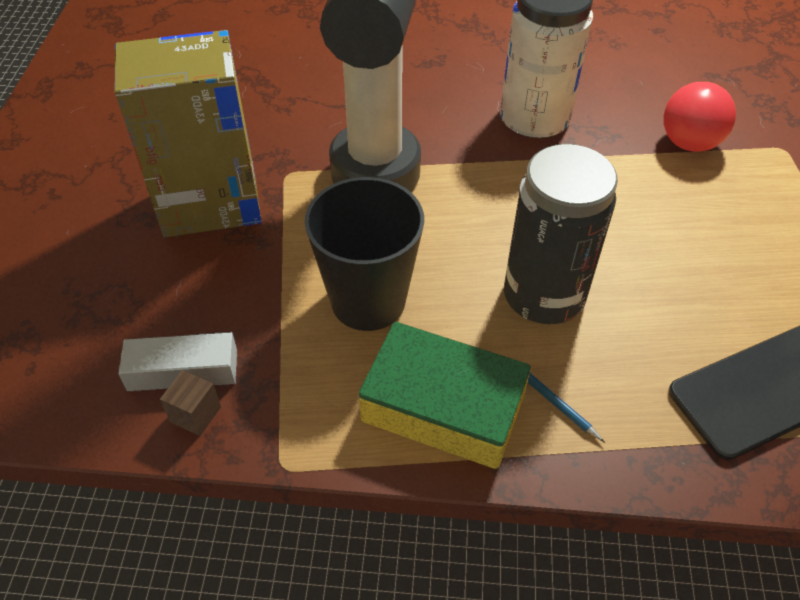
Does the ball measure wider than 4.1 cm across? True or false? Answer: True
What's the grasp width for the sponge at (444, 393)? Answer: 11.1 cm
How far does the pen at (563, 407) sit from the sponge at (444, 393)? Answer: 9.9 cm
